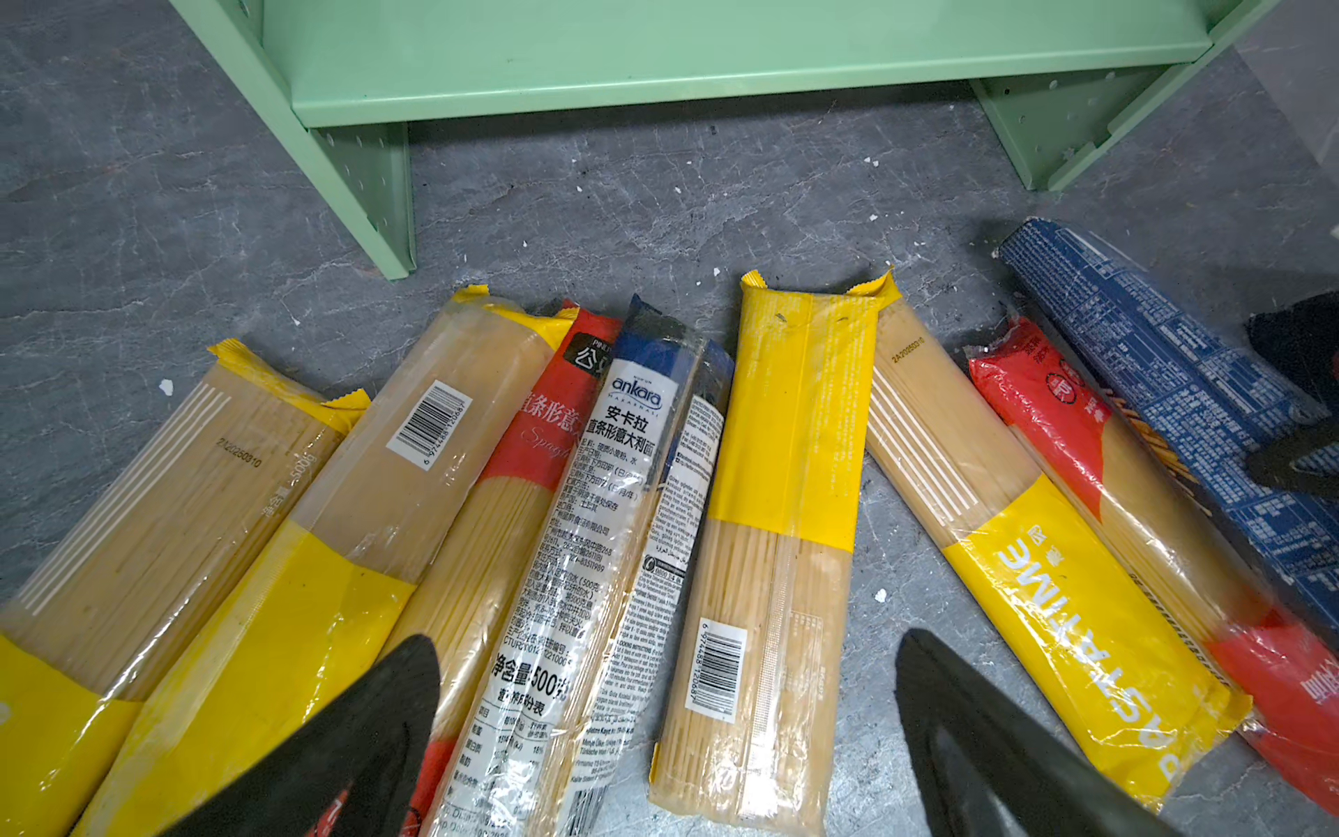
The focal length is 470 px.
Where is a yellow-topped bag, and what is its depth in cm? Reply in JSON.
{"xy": [741, 765], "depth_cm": 21.6}
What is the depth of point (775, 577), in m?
0.240
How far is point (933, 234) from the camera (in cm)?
36.5
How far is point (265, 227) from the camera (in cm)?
30.2
